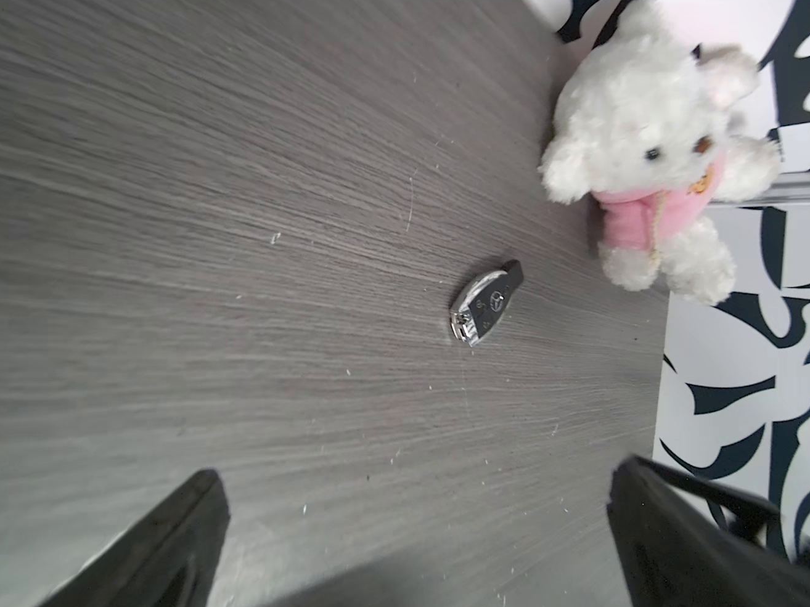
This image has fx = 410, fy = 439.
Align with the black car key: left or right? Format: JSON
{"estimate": "right"}

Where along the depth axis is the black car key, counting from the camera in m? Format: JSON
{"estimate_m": 0.289}

